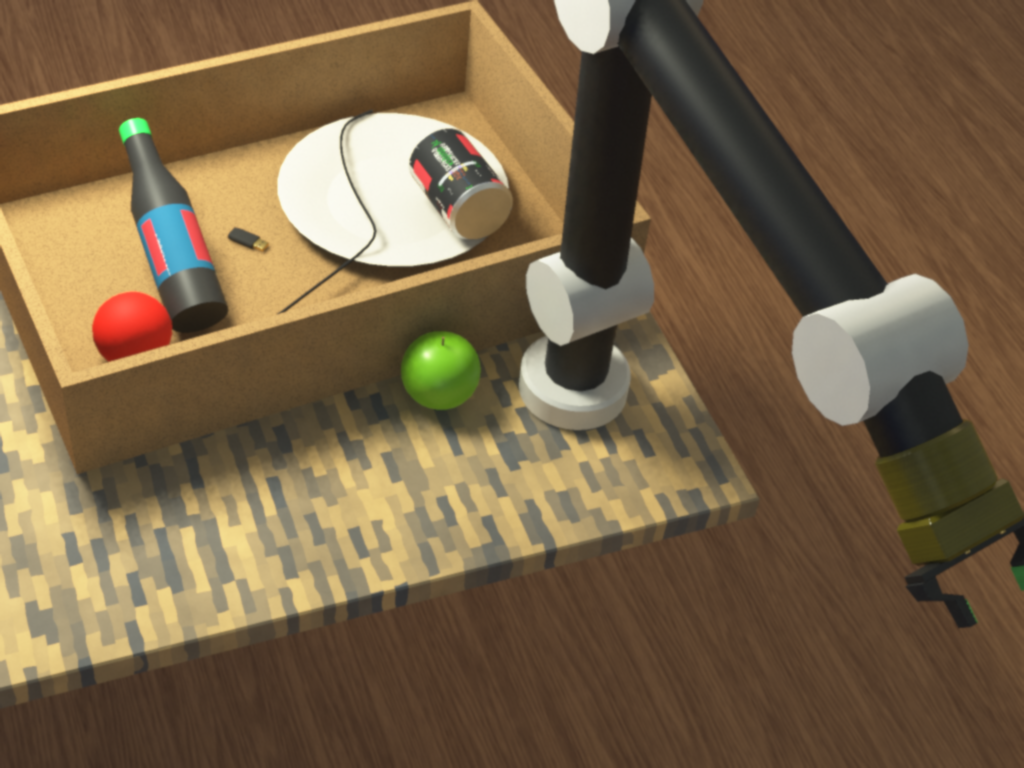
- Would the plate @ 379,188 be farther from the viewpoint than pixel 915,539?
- yes
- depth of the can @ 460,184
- 1.69 meters
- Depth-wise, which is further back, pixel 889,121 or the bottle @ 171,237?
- pixel 889,121
